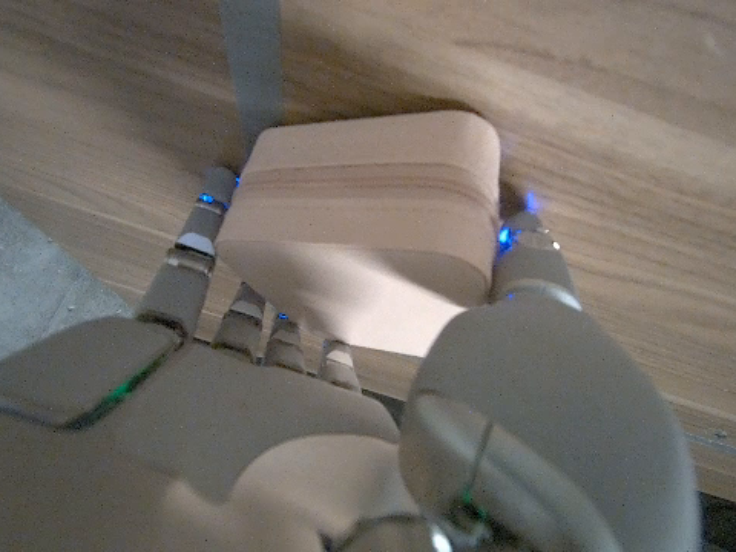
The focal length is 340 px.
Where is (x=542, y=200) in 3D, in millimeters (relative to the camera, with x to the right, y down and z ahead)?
(65, -26, 132)

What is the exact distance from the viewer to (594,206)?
5.09 inches

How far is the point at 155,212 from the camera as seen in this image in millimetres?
208

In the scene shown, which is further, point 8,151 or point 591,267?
point 8,151

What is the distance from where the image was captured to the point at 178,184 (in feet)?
0.581

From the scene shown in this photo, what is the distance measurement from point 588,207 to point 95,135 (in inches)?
8.53

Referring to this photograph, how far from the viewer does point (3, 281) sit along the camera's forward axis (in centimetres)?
27.4

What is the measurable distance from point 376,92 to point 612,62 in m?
0.062

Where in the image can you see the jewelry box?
(367, 215)

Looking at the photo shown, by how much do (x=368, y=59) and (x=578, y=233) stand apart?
104 mm

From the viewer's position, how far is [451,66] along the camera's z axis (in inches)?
3.83

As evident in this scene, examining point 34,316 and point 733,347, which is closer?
point 733,347

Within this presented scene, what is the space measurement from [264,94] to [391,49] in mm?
48

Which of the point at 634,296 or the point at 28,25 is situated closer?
the point at 28,25

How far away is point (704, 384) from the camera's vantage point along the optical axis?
0.240 m

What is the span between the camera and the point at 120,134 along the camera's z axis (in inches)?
6.02

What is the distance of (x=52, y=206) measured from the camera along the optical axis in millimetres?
235

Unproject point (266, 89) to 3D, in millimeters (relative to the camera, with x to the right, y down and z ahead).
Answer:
(-35, -59, 116)
